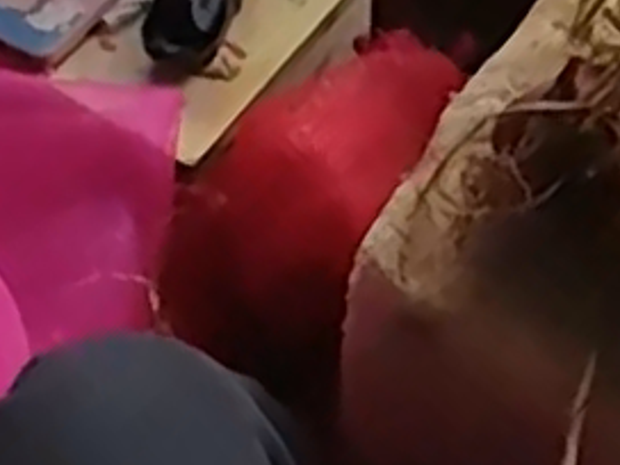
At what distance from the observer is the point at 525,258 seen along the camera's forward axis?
0.636m

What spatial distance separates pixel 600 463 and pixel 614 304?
8.7 cm

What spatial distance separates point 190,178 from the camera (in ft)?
2.782

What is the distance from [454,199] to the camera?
650mm

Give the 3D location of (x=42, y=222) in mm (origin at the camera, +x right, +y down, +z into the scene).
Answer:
(-164, -6, 806)

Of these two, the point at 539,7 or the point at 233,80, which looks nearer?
the point at 539,7

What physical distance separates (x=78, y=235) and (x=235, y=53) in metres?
0.174

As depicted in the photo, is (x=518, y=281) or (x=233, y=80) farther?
(x=233, y=80)

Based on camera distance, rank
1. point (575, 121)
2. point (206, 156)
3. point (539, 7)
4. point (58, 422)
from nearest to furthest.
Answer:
point (58, 422) < point (575, 121) < point (539, 7) < point (206, 156)

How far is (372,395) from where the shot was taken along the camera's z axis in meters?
0.739

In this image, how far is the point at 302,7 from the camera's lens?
2.988 feet

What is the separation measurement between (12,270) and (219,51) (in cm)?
20.6

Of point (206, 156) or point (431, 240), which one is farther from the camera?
point (206, 156)

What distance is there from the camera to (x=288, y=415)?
2.715 ft

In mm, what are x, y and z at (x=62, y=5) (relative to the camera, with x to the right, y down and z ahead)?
(-168, -154, 901)

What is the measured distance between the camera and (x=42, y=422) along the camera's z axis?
398 mm

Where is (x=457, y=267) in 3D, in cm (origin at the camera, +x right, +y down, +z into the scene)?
(7.0, 1.7, 64.9)

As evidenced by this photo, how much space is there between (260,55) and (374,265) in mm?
268

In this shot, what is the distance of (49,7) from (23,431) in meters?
0.556

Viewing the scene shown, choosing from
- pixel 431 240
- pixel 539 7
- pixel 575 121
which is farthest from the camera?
pixel 539 7

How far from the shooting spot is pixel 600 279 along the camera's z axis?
2.053 feet

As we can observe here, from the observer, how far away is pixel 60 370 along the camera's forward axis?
41.7 centimetres

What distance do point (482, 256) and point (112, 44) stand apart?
14.13 inches
